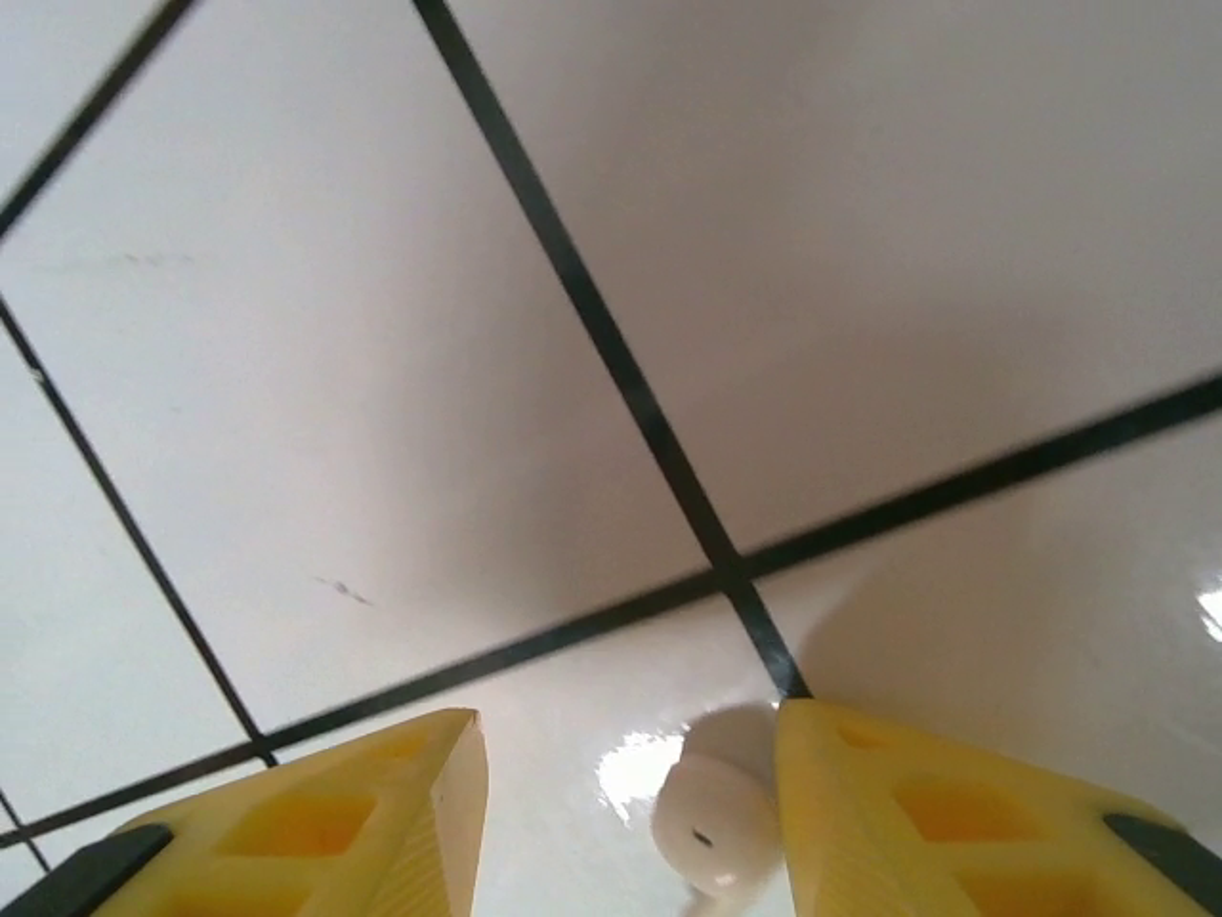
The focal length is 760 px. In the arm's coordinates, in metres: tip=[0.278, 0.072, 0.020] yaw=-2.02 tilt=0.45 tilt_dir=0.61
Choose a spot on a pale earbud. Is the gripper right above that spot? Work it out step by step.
Pale earbud: pixel (715, 816)
Where the gripper would land: (656, 700)
Error right in the picture ≈ 0.008 m
Error up in the picture ≈ -0.017 m
Picture right, in the arm's axes = (cos(yaw), sin(yaw)) = (cos(-2.02), sin(-2.02)) = (-0.434, -0.901)
Picture up, in the arm's axes = (-sin(yaw), cos(yaw)) = (0.901, -0.434)
Move = error right · picture right + error up · picture up = 0.008 · (-0.434, -0.901) + (-0.017) · (0.901, -0.434) = (-0.019, 0.000) m
Goal = tip + move = (0.278, 0.072) + (-0.019, 0.000) = (0.259, 0.072) m
Length of the move = √((-0.019)² + 0.000²) = 0.019 m
Lined up (within 0.02 m)? 0.019 < 0.02, so yes
